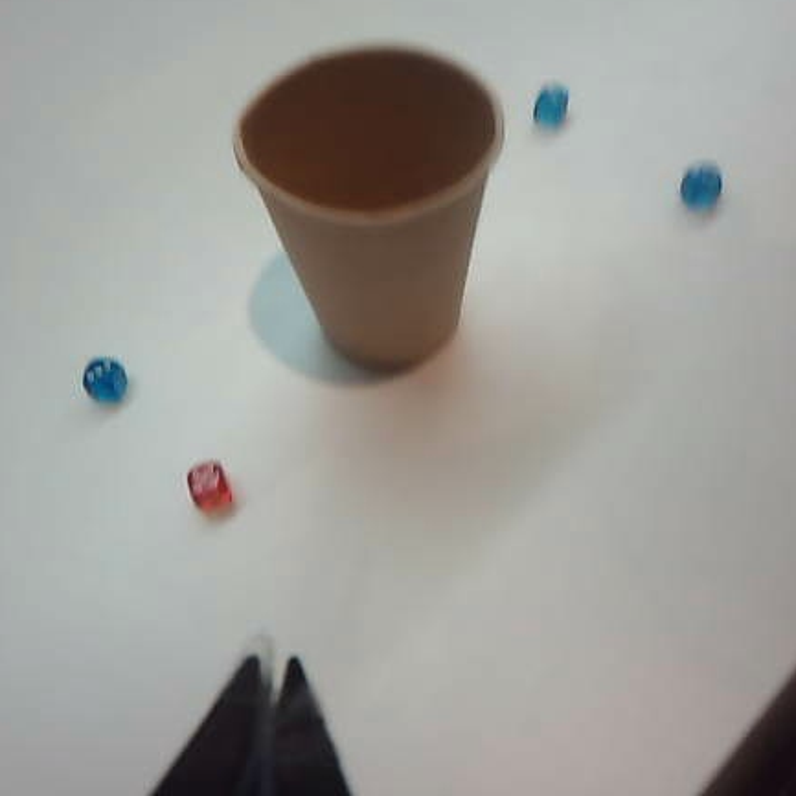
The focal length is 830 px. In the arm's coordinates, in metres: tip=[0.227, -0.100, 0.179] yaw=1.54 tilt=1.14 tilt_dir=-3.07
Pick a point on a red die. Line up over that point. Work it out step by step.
Red die: pixel (210, 484)
Spot straight below the gripper: below the image
Offset right in the image ~ -0.065 m
Offset up in the image ~ 0.099 m
Image right, in the arm's axes = (cos(yaw), sin(yaw)) = (cos(1.54), sin(1.54)) = (0.031, 1.000)
Image up, in the arm's axes = (-sin(yaw), cos(yaw)) = (-1.000, 0.031)
Move = offset right * image right + offset up * image up = -0.065 * (0.031, 1.000) + 0.099 * (-1.000, 0.031) = (-0.101, -0.062) m
Target = tip + move = (0.227, -0.100) + (-0.101, -0.062) = (0.126, -0.162) m
Distance to move = sqrt((-0.101)**2 + (-0.062)**2) = 0.119 m
Lined up already (within 0.02 m)? 0.119 >= 0.02, so no
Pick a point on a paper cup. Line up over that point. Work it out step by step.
Paper cup: pixel (374, 199)
Spot straight below the gripper: below the image
Offset right in the image ~ -0.007 m
Offset up in the image ~ 0.194 m
Image right, in the arm's axes = (cos(yaw), sin(yaw)) = (cos(1.54), sin(1.54)) = (0.031, 1.000)
Image up, in the arm's axes = (-sin(yaw), cos(yaw)) = (-1.000, 0.031)
Move = offset right * image right + offset up * image up = -0.007 * (0.031, 1.000) + 0.194 * (-1.000, 0.031) = (-0.194, -0.001) m
Target = tip + move = (0.227, -0.100) + (-0.194, -0.001) = (0.033, -0.101) m
Distance to move = sqrt((-0.194)**2 + (-0.001)**2) = 0.194 m
Lined up already (within 0.02 m)? 0.194 >= 0.02, so no
